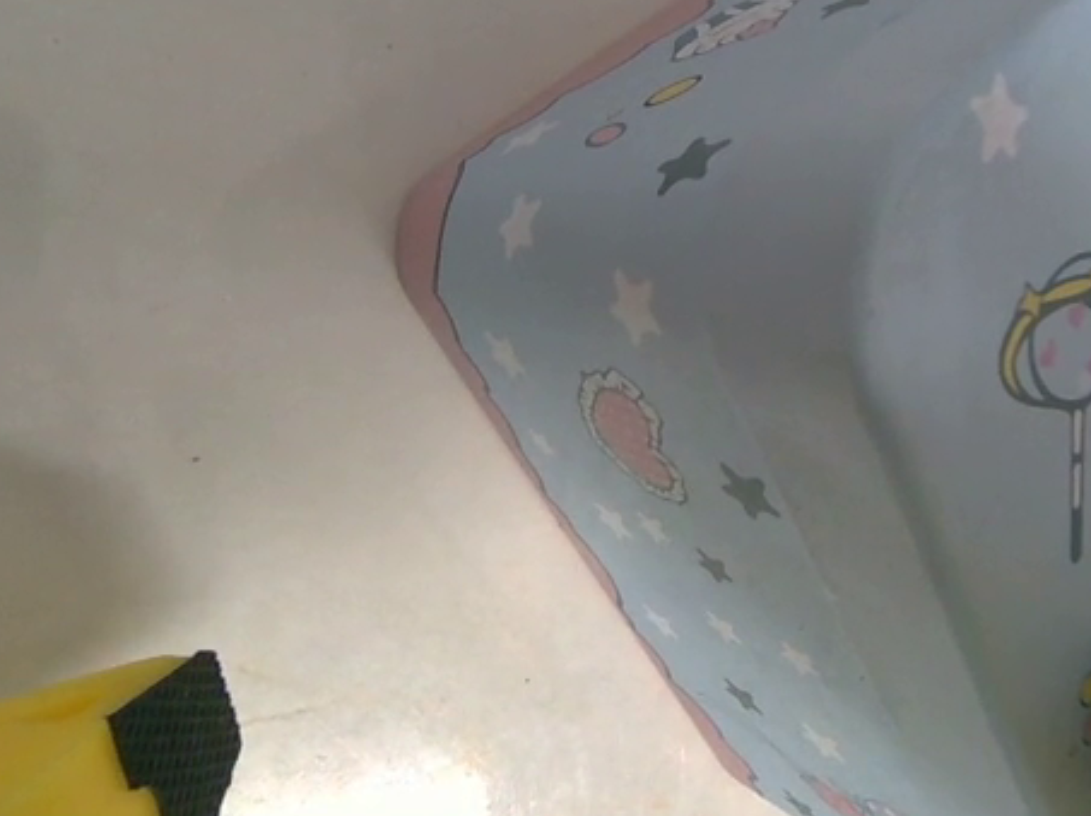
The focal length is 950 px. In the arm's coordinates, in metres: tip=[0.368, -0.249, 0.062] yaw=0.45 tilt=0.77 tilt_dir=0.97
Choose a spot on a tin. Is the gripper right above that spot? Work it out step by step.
Tin: at (897, 379)
Spot straight below the gripper: (462, 578)
Gap right in the image ~ -0.007 m, after correcting for the viewing angle (in raw pixels, the point is right of the landing spot)
Gap up in the image ~ 0.036 m
Image right, in the arm's axes = (cos(yaw), sin(yaw)) = (cos(0.45), sin(0.45)) = (0.900, 0.435)
Image up, in the arm's axes = (-sin(yaw), cos(yaw)) = (-0.435, 0.900)
Move = gap right * image right + gap up * image up = -0.007 * (0.900, 0.435) + 0.036 * (-0.435, 0.900) = (-0.022, 0.029) m
New position = tip + move = (0.368, -0.249) + (-0.022, 0.029) = (0.346, -0.220) m
Length of the move = sqrt((-0.022)**2 + 0.029**2) = 0.036 m
Lined up (within 0.02 m)? 0.036 >= 0.02, so no
